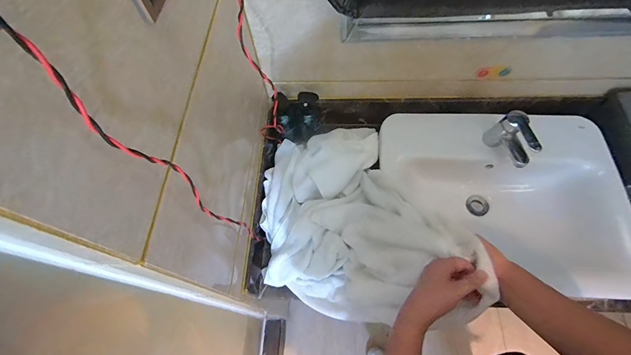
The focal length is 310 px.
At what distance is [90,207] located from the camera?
25.5 cm

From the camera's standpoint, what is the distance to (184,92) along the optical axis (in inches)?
16.16

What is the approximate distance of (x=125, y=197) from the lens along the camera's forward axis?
0.300m

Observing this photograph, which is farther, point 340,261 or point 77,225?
point 340,261

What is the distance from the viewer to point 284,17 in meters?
0.670

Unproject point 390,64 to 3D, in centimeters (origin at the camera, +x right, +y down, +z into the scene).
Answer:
(18.8, -28.6, 78.7)

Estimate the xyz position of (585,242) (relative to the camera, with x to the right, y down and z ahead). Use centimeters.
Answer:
(62.6, 15.0, 72.1)

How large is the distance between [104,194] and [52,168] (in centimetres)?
5.5

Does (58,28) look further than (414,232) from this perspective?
No

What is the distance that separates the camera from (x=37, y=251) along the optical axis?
27.5 cm

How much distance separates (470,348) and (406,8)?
1.291 meters

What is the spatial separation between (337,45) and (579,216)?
696mm

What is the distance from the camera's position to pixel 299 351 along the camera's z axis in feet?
4.018

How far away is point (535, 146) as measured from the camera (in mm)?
645

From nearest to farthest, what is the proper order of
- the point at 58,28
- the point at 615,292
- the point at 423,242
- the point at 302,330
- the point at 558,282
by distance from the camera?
the point at 58,28 → the point at 423,242 → the point at 615,292 → the point at 558,282 → the point at 302,330

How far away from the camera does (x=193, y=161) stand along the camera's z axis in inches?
17.16

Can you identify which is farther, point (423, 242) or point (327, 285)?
point (327, 285)

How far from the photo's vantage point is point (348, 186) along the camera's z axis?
2.447 ft

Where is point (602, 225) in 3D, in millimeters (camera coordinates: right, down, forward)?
(647, 107, 703)

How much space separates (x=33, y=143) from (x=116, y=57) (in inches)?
4.59

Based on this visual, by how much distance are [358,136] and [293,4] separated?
1.268 feet

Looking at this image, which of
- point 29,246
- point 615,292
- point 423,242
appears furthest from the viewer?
point 615,292

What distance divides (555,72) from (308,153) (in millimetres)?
632
